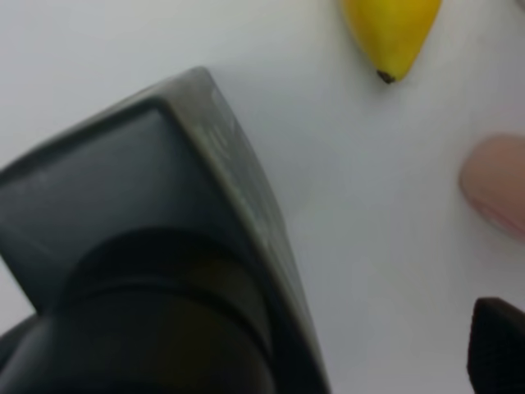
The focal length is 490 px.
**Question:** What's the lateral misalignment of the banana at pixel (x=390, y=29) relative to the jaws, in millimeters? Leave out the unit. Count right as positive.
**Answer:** 32

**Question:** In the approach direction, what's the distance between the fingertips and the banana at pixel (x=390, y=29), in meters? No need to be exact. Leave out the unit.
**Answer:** 0.05

